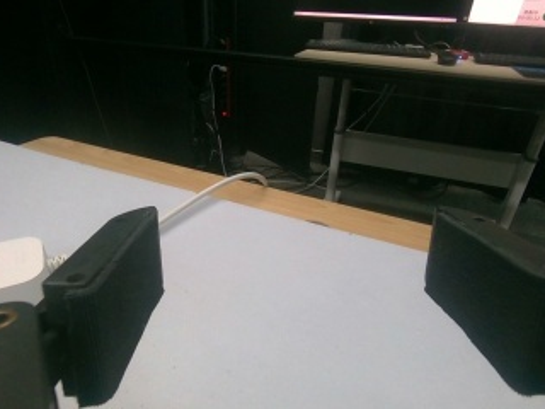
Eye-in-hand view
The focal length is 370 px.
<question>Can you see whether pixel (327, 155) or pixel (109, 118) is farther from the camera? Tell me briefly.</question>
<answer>Pixel (327, 155), it's more distant.</answer>
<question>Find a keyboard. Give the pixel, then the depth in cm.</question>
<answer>(370, 46), 142 centimeters</answer>
